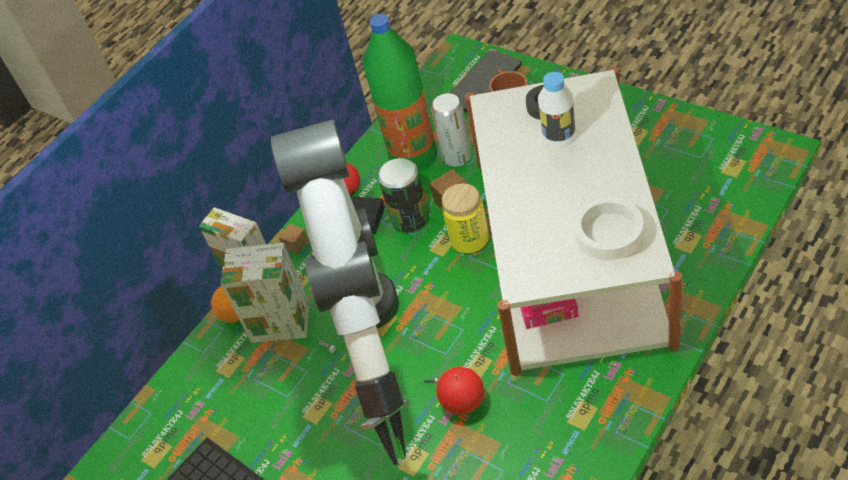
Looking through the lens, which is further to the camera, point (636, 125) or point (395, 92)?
point (636, 125)

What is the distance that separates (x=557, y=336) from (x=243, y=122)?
2.887ft

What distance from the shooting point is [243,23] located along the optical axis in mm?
2045

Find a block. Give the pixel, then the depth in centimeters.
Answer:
(294, 238), 178.5 centimeters

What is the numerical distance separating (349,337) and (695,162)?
0.745m

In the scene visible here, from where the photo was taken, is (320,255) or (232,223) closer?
(320,255)

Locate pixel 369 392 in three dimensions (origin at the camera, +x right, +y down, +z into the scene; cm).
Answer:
(-7.0, 19.7, 136.4)

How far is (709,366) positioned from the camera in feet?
7.979

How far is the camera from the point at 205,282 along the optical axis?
221.8 cm

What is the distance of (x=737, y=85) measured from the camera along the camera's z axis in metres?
2.988

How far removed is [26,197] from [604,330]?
965mm

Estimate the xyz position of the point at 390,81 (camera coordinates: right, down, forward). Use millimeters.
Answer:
(-54, -258, 1715)

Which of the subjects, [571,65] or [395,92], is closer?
[395,92]

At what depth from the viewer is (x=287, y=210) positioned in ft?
7.799

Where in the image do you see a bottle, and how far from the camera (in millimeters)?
(556, 112), 1566 millimeters

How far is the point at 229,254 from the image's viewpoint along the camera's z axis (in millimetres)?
1613

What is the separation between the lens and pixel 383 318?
1.662 m

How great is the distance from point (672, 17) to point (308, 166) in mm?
2208

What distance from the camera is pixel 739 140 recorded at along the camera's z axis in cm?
180.1
